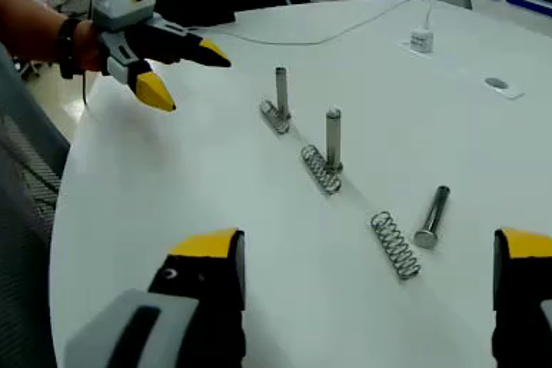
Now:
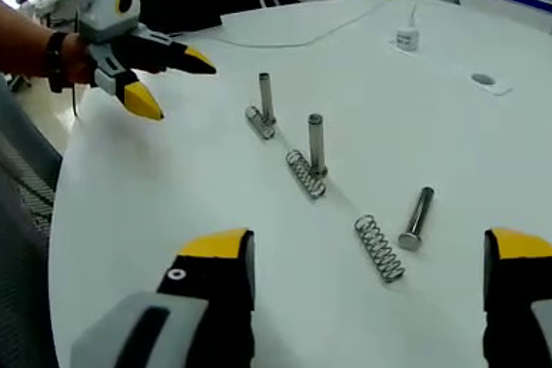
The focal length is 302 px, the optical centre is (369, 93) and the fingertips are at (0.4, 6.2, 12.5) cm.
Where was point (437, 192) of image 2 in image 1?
[452, 190]
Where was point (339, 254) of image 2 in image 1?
[352, 250]
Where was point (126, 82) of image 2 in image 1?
[139, 71]
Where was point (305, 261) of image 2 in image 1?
[318, 256]
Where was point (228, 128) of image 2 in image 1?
[241, 121]
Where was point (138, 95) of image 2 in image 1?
[150, 85]
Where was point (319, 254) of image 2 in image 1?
[333, 249]
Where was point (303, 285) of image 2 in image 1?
[315, 281]
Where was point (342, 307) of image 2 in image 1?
[355, 303]
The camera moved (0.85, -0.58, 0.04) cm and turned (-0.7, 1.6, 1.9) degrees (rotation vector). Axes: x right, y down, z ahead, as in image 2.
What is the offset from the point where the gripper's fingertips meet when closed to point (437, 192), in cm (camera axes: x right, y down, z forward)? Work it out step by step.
Match in image 1: (452, 190)
Lens distortion: small
With the camera's turn undone = (452, 190) rotated by (0.7, -1.6, -1.9) degrees = (446, 183)
Disparity in x = 446 - 437 = 9 px, too small to triangulate
Estimated depth: about 24.2 cm
Right of the camera: about 5.7 cm
Down from the camera: about 8.4 cm
From the fingertips = (right, down, depth) - fingertips = (5.7, 8.4, 24.2) - (0.4, 6.2, 12.5) = (5.3, 2.2, 11.7) cm
Between the fingers? no
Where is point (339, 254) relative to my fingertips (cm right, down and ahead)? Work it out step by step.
Match in image 1: (352, 250)
Lens distortion: too large to triangulate
Estimated depth: about 18.4 cm
Right of the camera: about -2.0 cm
Down from the camera: about 10.9 cm
From the fingertips = (right, down, depth) - fingertips = (-2.0, 10.9, 18.4) - (0.4, 6.2, 12.5) = (-2.4, 4.7, 5.9) cm
Between the fingers? no
